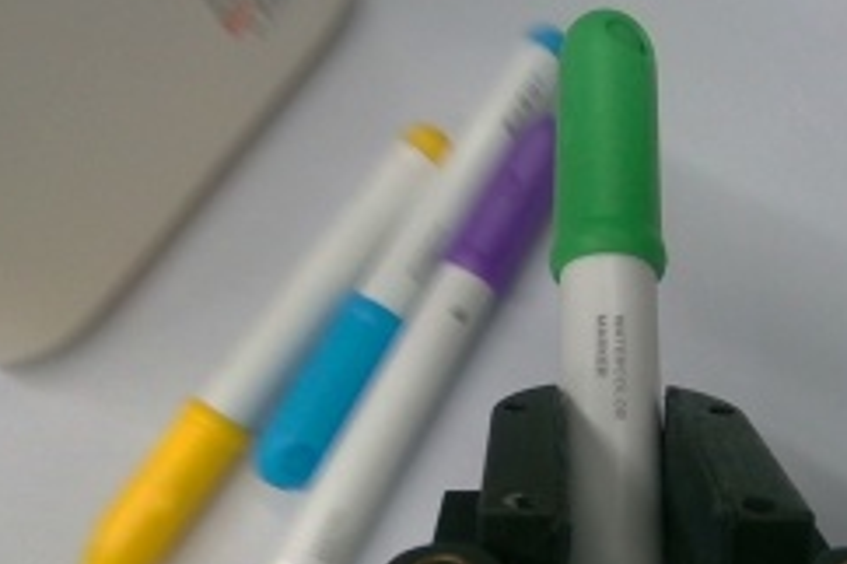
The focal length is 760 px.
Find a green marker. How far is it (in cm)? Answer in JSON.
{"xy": [610, 243], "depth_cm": 10.8}
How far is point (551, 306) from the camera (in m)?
0.180
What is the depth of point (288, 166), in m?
0.217
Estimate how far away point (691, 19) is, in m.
0.207
